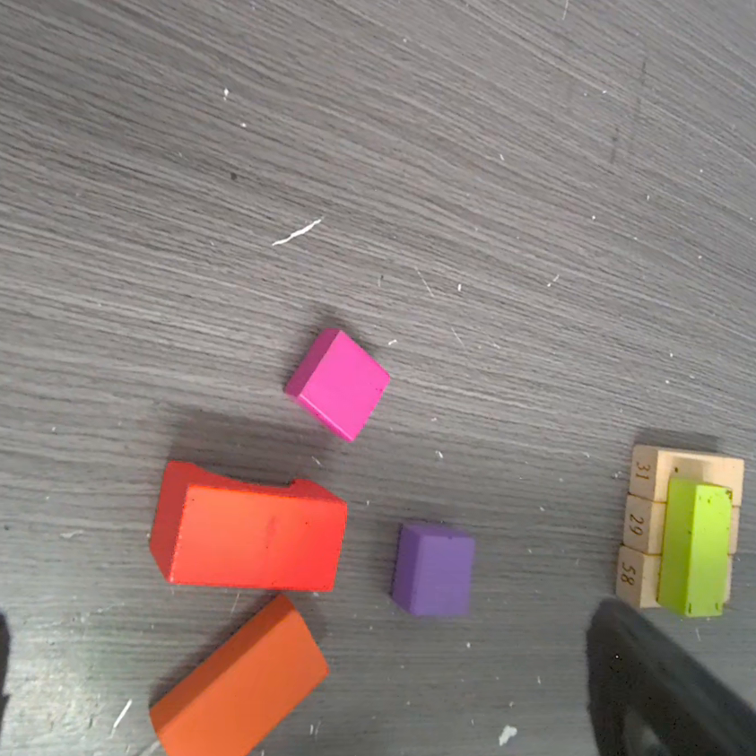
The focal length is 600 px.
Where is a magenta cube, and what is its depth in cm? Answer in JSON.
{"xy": [336, 382], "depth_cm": 23.0}
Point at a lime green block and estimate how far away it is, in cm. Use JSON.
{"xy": [695, 532], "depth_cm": 29.8}
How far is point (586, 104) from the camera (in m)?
0.311
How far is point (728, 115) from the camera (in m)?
0.363
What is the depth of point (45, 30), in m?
0.202
